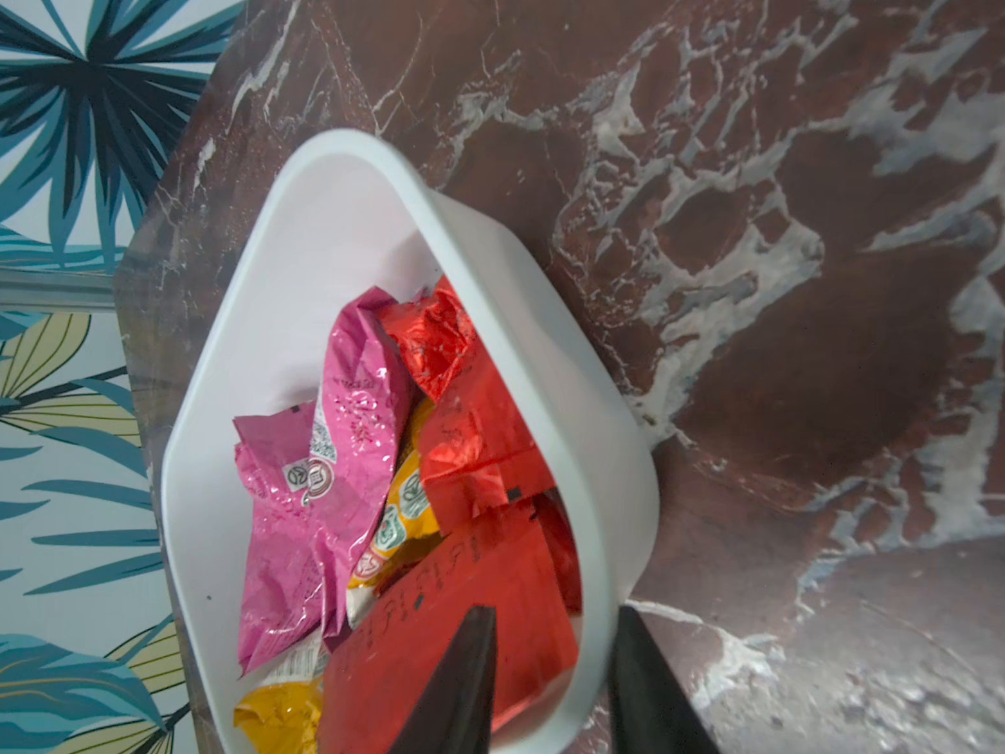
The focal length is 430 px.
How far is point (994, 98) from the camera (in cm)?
9.3
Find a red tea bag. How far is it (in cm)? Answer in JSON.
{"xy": [491, 567], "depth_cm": 11.9}
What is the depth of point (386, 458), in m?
0.147
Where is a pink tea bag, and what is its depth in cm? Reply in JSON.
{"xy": [362, 406], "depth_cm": 14.6}
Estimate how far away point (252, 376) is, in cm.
18.4
